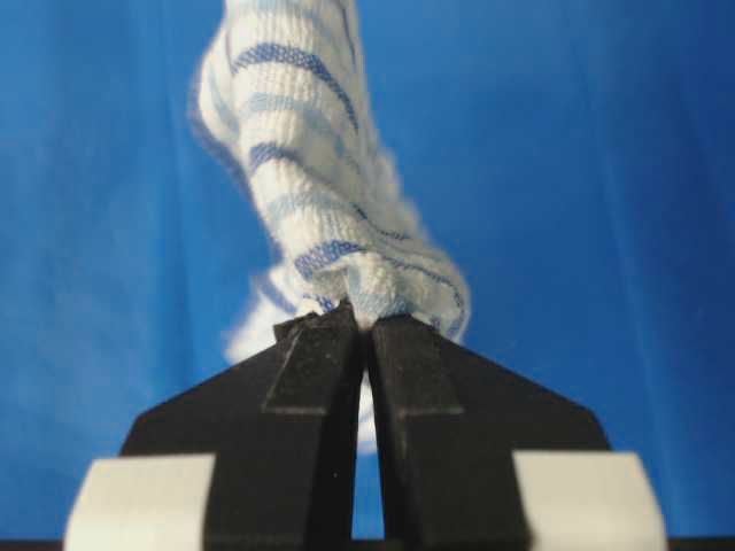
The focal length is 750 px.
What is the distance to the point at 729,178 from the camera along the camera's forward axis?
436 mm

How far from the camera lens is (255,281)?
469 mm

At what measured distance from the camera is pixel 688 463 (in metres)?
0.43

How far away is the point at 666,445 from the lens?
0.43 metres

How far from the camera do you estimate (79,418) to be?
451 millimetres

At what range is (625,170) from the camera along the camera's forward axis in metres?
0.46

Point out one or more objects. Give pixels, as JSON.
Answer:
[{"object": "towel", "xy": [304, 161]}]

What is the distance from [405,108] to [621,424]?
237mm

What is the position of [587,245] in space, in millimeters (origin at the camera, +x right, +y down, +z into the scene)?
(142, -26, 472)

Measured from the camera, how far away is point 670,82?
0.45 meters

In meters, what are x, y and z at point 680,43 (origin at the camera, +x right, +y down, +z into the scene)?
(0.193, -0.148, 0.452)

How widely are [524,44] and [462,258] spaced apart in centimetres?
14.2

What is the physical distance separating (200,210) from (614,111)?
0.878ft

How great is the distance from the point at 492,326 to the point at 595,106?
0.15m

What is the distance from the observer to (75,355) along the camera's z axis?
0.46 meters
